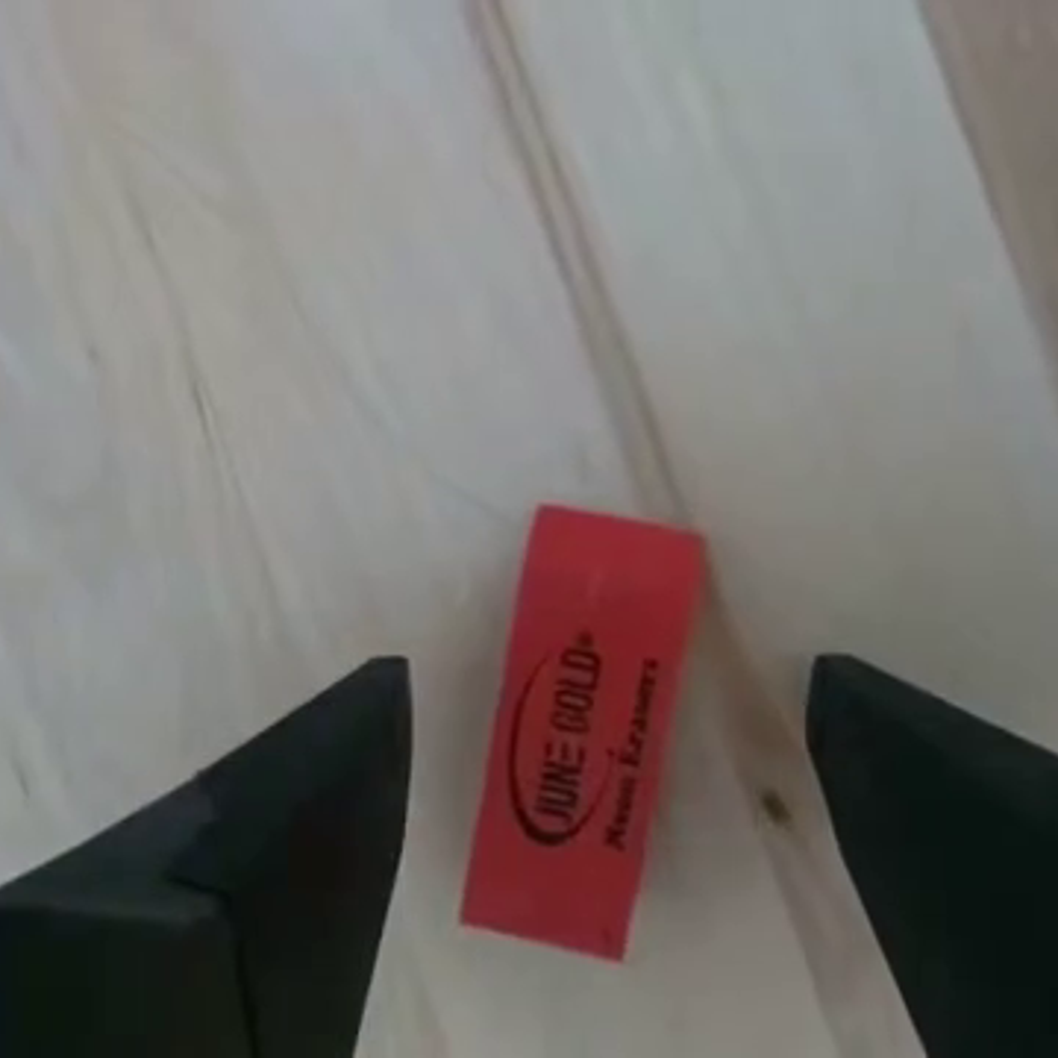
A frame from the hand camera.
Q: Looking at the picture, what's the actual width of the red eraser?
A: About 0.7 inches, judging by the image.
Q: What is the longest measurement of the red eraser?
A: Maybe 1.9 inches.
